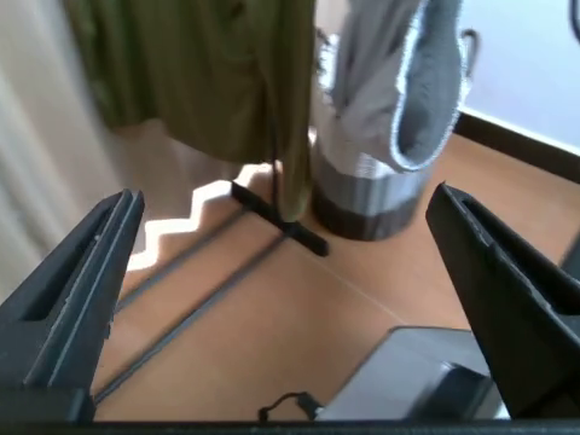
> Need depth of the surface at [178, 54] from the camera. Answer in metres. Number only.
0.67
> So how far away from us is the surface at [257, 185] in this picture? Answer in metres. Number only.
1.34
> distance from camera to the surface at [303, 375]? Answer in metres. Number only.
0.93
> Is the surface at [202, 105] out past 0.5 metres from the camera?
Yep.
> Out of the surface at [155, 138] and the surface at [547, 314], which one is the farther away?
surface at [155, 138]
